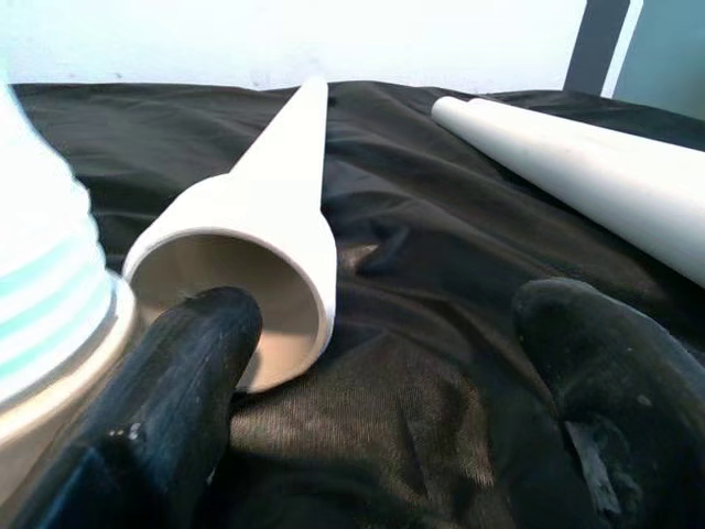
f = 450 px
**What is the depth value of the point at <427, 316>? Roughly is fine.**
The camera is separated from the point at <427, 316> by 14 centimeters.

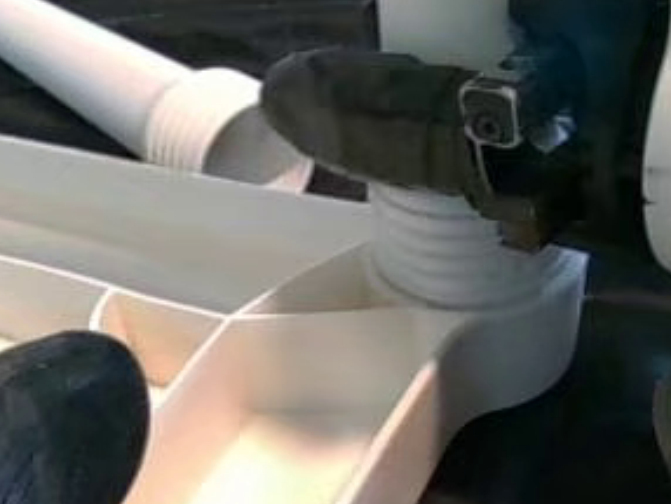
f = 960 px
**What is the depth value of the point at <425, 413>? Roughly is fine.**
The camera is separated from the point at <425, 413> by 19 centimeters.

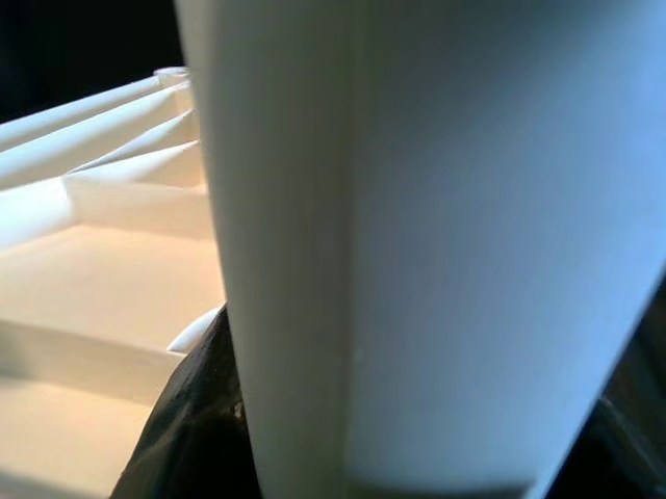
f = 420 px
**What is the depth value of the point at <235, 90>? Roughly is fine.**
The camera is separated from the point at <235, 90> by 5 centimeters.

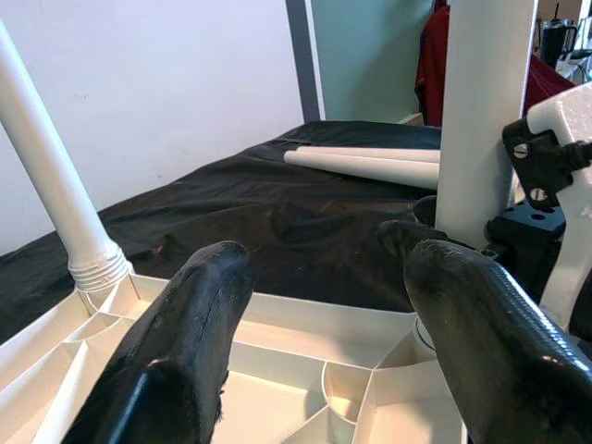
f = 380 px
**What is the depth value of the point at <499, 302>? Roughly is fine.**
The camera is separated from the point at <499, 302> by 7 centimeters.

